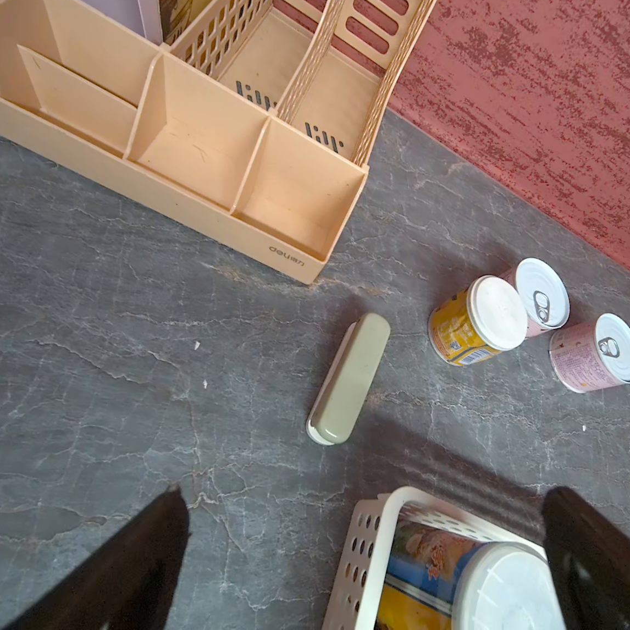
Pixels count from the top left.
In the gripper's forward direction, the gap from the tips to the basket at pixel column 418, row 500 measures 0.091 m.
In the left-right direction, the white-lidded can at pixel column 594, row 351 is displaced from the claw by 0.250 m to the right.
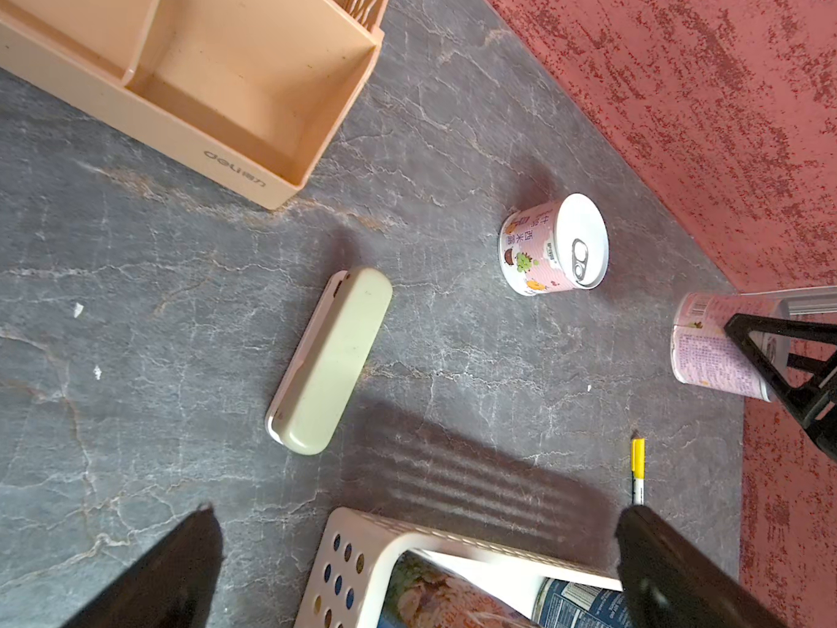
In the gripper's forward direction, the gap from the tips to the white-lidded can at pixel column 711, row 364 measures 0.196 m.
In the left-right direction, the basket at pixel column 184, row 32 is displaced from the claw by 0.125 m to the left.
